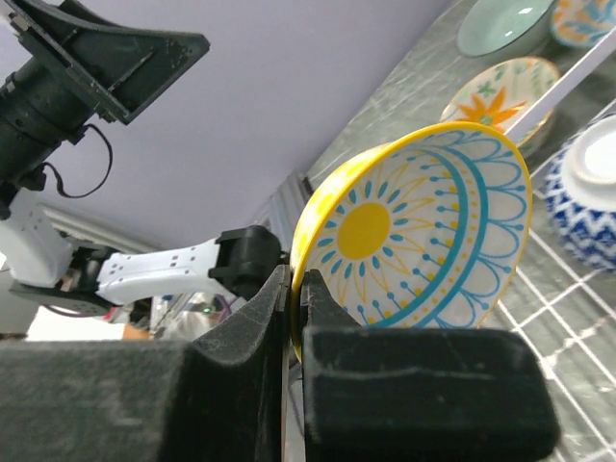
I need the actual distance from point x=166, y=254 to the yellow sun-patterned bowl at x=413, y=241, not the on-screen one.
About 40.8 cm, straight-line.
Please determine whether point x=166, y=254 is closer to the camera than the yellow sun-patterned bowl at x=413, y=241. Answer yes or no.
no
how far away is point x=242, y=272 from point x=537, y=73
The distance is about 36.8 cm.
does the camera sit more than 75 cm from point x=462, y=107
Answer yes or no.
no
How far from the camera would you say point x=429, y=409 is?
Close to 3.0 cm.
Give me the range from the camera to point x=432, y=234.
About 18.9 cm from the camera.
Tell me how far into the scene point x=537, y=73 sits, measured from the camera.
I'd say 35.3 cm.
